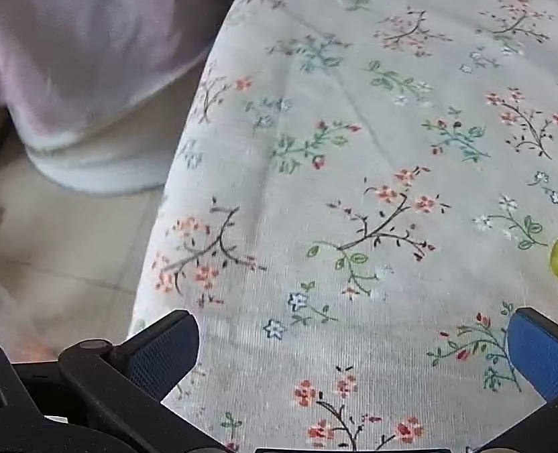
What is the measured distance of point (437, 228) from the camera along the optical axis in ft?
0.803

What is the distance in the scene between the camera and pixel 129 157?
2.067 feet

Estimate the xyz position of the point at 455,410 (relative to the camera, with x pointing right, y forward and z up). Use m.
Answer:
(0.073, 0.194, -0.080)

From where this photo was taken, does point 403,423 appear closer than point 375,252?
Yes

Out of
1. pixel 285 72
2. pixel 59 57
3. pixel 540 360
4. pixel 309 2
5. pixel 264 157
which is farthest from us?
pixel 59 57

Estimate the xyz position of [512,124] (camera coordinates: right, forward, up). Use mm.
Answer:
(143, 282, 63)

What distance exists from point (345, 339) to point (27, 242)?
0.568 metres

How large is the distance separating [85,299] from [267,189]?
0.424m

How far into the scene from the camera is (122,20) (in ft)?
1.555

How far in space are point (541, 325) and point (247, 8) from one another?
310 mm

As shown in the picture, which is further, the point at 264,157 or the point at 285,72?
the point at 285,72

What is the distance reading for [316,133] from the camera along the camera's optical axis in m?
0.280

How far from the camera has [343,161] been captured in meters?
0.269

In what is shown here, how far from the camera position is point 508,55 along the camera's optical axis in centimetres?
31.5

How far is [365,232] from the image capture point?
24.5 cm

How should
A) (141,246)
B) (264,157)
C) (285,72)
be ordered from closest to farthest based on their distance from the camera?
(264,157)
(285,72)
(141,246)

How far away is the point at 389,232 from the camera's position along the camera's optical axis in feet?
0.802

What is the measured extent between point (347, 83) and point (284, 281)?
0.141 metres

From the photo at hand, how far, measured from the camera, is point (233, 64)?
0.311 meters

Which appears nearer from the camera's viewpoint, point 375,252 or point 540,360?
point 540,360

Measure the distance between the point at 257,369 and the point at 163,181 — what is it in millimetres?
496

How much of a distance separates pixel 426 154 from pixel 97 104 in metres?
0.399

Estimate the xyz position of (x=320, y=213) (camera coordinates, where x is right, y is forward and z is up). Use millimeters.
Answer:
(21, 252, 7)
